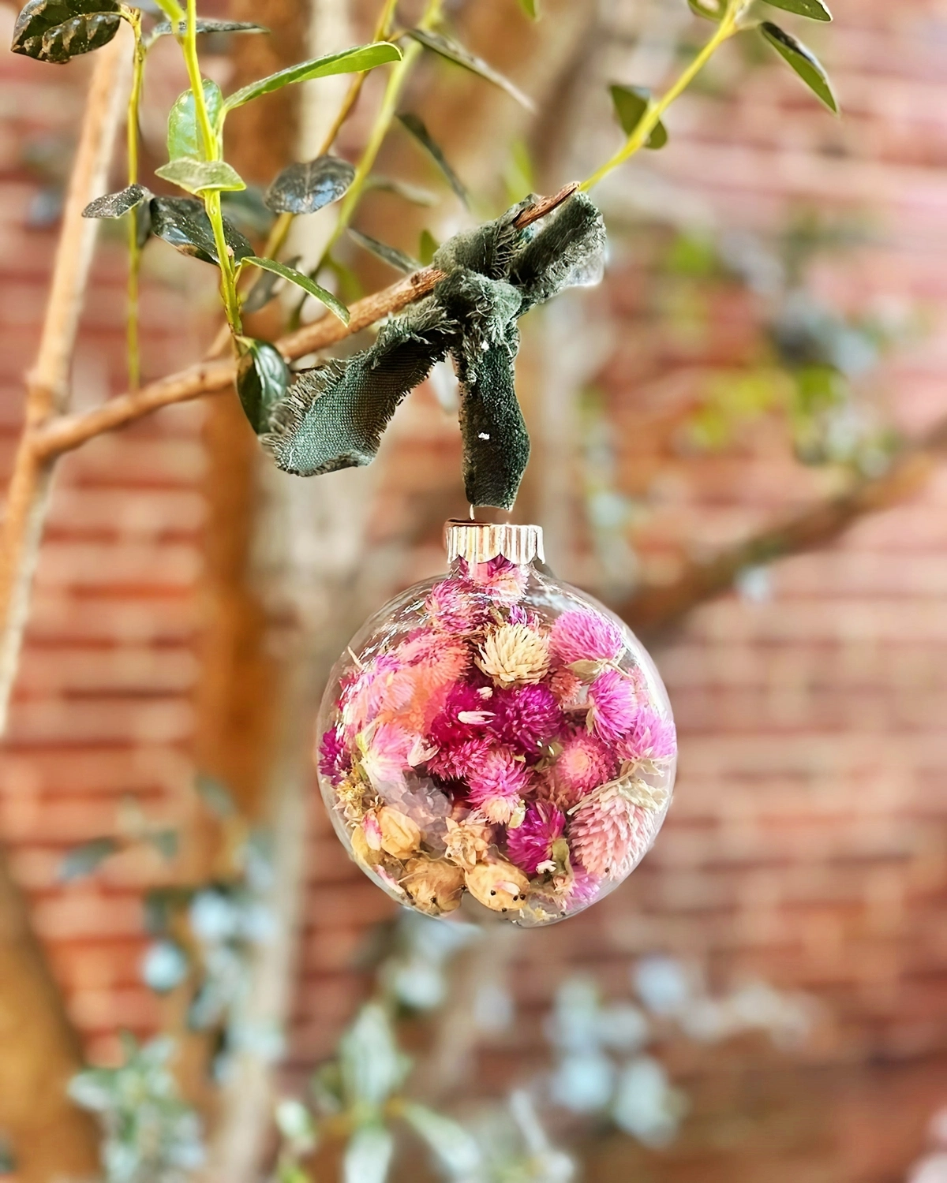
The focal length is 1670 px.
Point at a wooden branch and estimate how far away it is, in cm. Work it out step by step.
Pixel: (226, 373)
Opposite edges: (37, 453), (572, 193)
Apparent size = sqrt((572 - 37)^2 + (453 - 193)^2) = 595 px
Actual size: about 14.6 cm
Depth = focal length * actual size / apparent size = 1670 * 14.6 / 595 = 41.0 cm
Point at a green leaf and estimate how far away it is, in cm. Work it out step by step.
Pixel: (319, 70)
Opposite edges: (226, 98), (397, 46)
Apparent size = sqrt((397 - 226)^2 + (98 - 46)^2) = 179 px
Actual size: about 3.8 cm
Depth = focal length * actual size / apparent size = 1670 * 3.8 / 179 = 35.5 cm
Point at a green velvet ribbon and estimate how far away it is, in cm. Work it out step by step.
Pixel: (439, 333)
Opposite edges: (300, 475), (600, 217)
Apparent size = sqrt((600 - 300)^2 + (475 - 217)^2) = 396 px
Actual size: about 8.5 cm
Depth = focal length * actual size / apparent size = 1670 * 8.5 / 396 = 35.8 cm
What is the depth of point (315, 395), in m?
0.36
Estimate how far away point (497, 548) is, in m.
0.38
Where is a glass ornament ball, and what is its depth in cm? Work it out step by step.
Pixel: (497, 738)
Opposite edges: (473, 525), (515, 923)
Apparent size = sqrt((515 - 473)^2 + (923 - 525)^2) = 400 px
Actual size: about 8.8 cm
Depth = focal length * actual size / apparent size = 1670 * 8.8 / 400 = 36.7 cm
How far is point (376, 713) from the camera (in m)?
0.37
